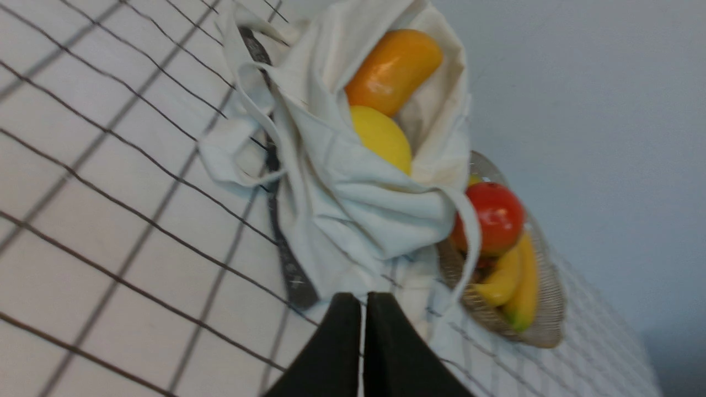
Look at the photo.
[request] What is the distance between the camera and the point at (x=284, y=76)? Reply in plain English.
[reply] 14.1 in from the camera.
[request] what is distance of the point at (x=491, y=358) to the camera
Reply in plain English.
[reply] 18.4 in, roughly.
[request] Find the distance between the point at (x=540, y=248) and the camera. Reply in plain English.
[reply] I'd estimate 24.6 in.
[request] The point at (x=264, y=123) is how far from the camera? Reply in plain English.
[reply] Maybe 13.8 in.
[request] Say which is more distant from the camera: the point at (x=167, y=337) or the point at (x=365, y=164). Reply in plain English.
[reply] I'd go with the point at (x=365, y=164).
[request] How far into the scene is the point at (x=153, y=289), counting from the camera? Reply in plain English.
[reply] It's about 9.8 in away.
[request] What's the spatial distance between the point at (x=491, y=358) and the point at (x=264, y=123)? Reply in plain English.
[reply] Approximately 11.9 in.
